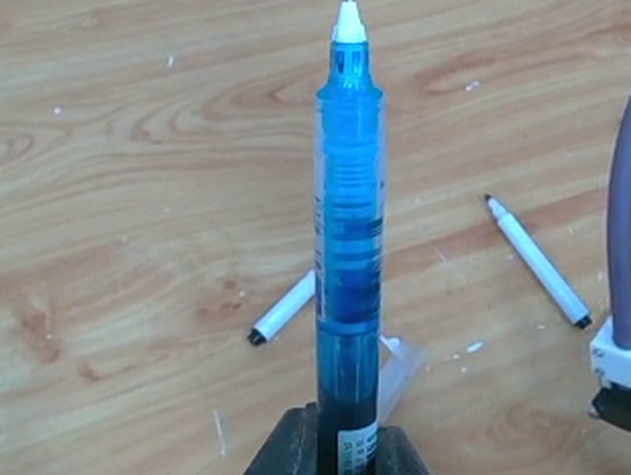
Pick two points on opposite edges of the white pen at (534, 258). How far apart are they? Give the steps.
Physical size: about 8.6 cm
Edge pixels: (484, 197), (588, 325)
Size in pixels = sqrt((588 - 484)^2 + (325 - 197)^2) = 165 px
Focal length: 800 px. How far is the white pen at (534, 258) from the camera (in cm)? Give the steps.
Distance = focal length * physical size / size in pixels = 800 * 8.6 / 165 = 41.7 cm
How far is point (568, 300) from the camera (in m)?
0.41
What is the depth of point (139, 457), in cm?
36.1
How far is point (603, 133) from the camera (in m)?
0.45
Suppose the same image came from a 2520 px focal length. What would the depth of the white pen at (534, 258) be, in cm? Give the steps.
Distance = focal length * physical size / size in pixels = 2520 * 8.6 / 165 = 131.3 cm
